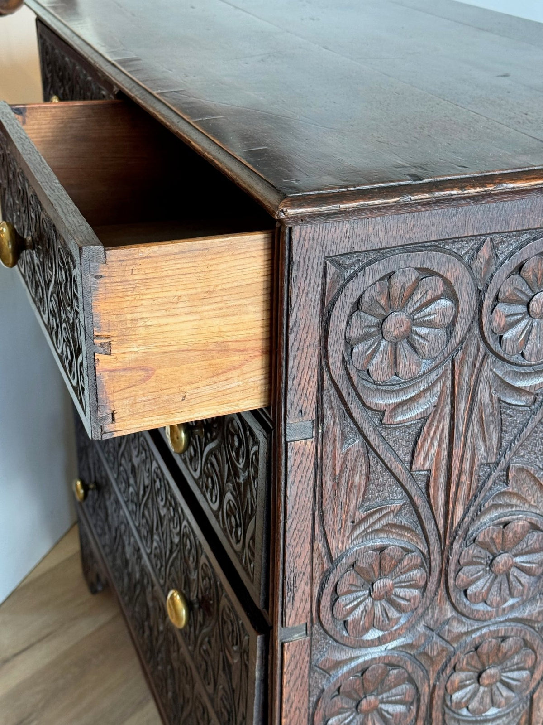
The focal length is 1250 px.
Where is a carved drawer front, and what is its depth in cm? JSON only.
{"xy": [233, 488], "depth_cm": 130.5}
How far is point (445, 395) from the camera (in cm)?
120.5
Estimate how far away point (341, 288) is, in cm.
111.0
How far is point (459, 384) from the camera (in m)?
1.204
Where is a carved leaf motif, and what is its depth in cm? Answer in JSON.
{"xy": [341, 480], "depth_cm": 120.7}
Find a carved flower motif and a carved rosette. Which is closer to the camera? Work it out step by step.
Carved flower motif: pixel (400, 325), depth ≈ 114.1 cm
Carved rosette: pixel (373, 593), depth ≈ 128.2 cm
Comparison: 114.1 < 128.2
Closer: carved flower motif
